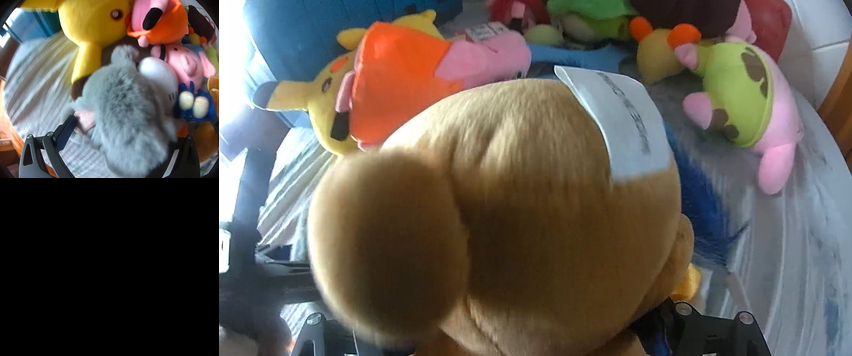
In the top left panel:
Question: Depth estimate for the yellow toy at (89, 27), please.
Answer: 0.081 meters.

Question: So how far is the yellow toy at (89, 27) from the surface at (83, 22)?
Answer: 0.011 meters.

Question: how far away is the surface at (83, 22) from the camera in this shot
Answer: 0.072 meters.

Question: how far away is the surface at (97, 153) from the camera in this shot
Answer: 0.103 meters.

